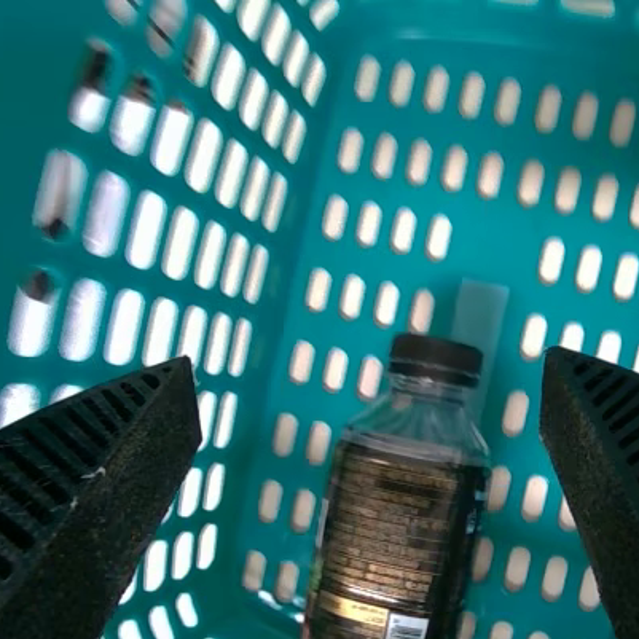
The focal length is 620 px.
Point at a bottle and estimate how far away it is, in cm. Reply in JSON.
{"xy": [408, 474], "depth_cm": 23.4}
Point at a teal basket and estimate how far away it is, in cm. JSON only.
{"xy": [260, 187], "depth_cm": 27.4}
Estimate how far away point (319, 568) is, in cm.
24.5
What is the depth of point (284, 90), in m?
0.274
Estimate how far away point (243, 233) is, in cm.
27.0
